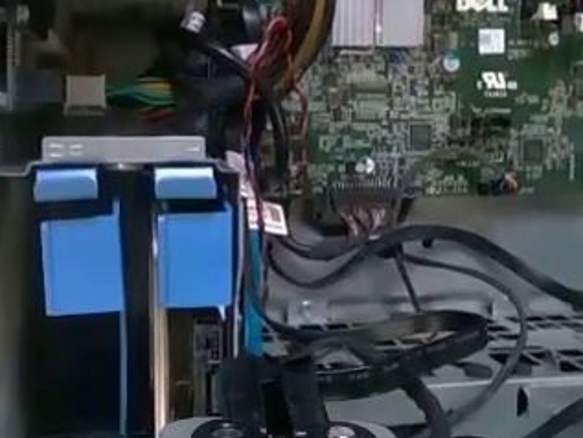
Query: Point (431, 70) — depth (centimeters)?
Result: 35.1 cm.
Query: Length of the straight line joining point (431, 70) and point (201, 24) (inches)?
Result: 4.6 in.
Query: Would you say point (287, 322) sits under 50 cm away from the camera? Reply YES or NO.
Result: YES.
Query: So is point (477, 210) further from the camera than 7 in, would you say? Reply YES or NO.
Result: YES.
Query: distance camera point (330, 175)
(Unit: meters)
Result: 0.346 m.
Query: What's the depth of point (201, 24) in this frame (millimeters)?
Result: 297 mm.
